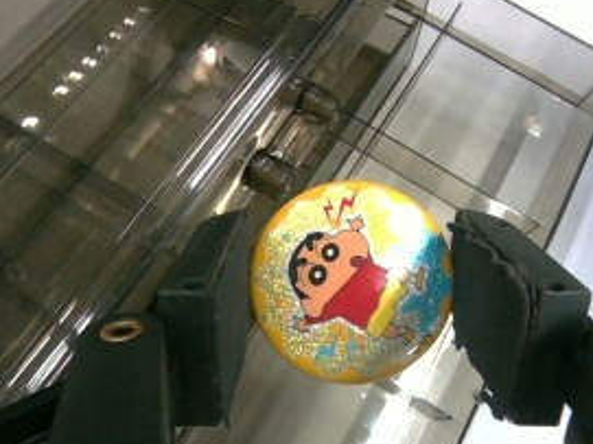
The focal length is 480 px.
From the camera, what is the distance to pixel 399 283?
0.282 feet

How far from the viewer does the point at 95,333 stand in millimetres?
70

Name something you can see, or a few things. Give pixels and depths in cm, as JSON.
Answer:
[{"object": "yellow glitter ball", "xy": [351, 283], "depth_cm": 8.6}]

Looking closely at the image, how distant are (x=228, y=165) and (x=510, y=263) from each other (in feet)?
0.211

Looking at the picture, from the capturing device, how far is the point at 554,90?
199 millimetres

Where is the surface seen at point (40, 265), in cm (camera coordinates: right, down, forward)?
(-10.8, 1.8, 20.1)

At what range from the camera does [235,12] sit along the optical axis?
0.253m

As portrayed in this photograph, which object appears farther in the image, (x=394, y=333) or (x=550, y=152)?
(x=550, y=152)

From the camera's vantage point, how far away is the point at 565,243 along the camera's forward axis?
0.207 m

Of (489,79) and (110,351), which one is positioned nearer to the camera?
(110,351)

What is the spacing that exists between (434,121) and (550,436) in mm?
145

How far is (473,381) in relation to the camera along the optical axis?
0.184 meters

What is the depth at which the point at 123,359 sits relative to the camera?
2.50 inches

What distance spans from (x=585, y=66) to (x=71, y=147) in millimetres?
221

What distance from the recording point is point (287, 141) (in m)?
0.125

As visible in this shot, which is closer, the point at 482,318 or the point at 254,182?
the point at 482,318

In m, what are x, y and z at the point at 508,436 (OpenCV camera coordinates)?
(0.081, 0.081, 0.176)
